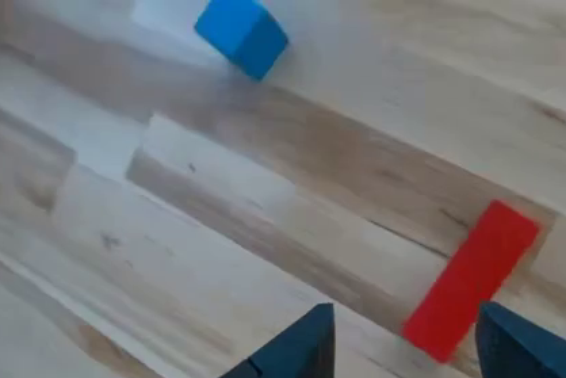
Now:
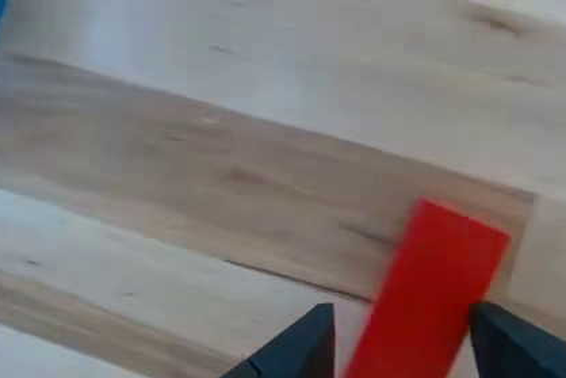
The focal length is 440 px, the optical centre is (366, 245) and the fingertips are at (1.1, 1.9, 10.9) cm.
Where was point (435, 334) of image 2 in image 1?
[482, 284]
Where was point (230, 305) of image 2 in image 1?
[366, 247]
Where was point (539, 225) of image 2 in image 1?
[558, 231]
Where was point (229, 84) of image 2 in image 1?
[391, 121]
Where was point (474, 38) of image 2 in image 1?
[535, 121]
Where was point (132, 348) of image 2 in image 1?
[299, 264]
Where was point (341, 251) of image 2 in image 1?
[439, 226]
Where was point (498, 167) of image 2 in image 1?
[539, 193]
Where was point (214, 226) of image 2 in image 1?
[366, 200]
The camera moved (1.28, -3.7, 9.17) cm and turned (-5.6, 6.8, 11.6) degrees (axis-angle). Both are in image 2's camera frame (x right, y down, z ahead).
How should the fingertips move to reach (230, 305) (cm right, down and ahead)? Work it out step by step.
In image 1: (366, 247)
Lens distortion: small
Corrected for the turn = (366, 247) rotated by (5.6, -6.8, -11.6) degrees = (310, 209)
Shift in y = 209 - 305 = -96 px
Pixels from centre = 209 - 245 = -36 px
Depth = (focal length · move down - pixels from centre · move ahead) / shift = (440 · (-3.7) - (-36) · 9.17) / (-96) = (-1628 - (-330.12)) / (-96) = -1297.88 / (-96) = 13.5 cm
Right of the camera = (x - centre x) · depth / focal length = (230 - 366) · 13.5 / 440 = -4.2 cm
Down from the camera = (y - centre y) · depth / focal length = (305 - 245) · 13.5 / 440 = 1.8 cm
Offset = (right, down, depth) - fingertips = (-4.2, 1.8, 13.5) - (1.1, 1.9, 10.9) = (-5.3, -0.1, 2.6) cm
Would closing now pinch that exact spot? no
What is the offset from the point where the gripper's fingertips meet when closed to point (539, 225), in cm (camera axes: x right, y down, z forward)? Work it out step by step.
In image 1: (558, 231)
Lens distortion: small
Corrected for the turn = (558, 231) rotated by (5.6, -6.8, -11.6) degrees = (490, 157)
Shift in y = 157 - 225 = -68 px
Pixels from centre = 157 - 245 = -88 px
Depth = (focal length · move down - pixels from centre · move ahead) / shift = (440 · (-3.7) - (-88) · 9.17) / (-68) = (-1628 - (-806.96)) / (-68) = -821.04 / (-68) = 12.1 cm
Right of the camera = (x - centre x) · depth / focal length = (539 - 366) · 12.1 / 440 = 4.8 cm
Down from the camera = (y - centre y) · depth / focal length = (225 - 245) · 12.1 / 440 = -0.6 cm
Offset = (right, down, depth) - fingertips = (4.8, -0.6, 12.1) - (1.1, 1.9, 10.9) = (3.7, -2.5, 1.2) cm
Would closing now pinch that exact spot? no
